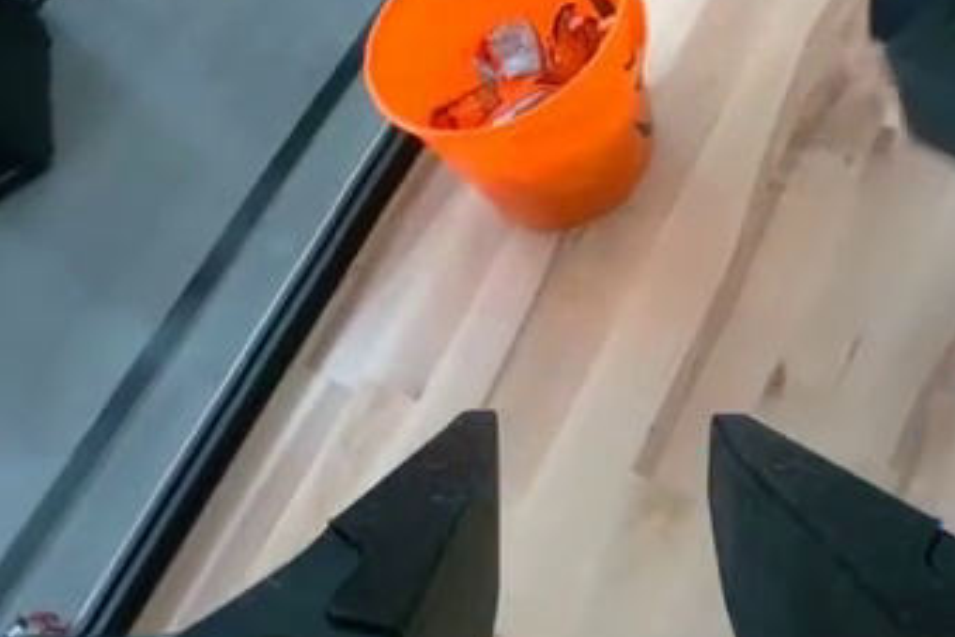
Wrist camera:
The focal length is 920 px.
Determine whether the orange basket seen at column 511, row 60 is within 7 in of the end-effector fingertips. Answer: no
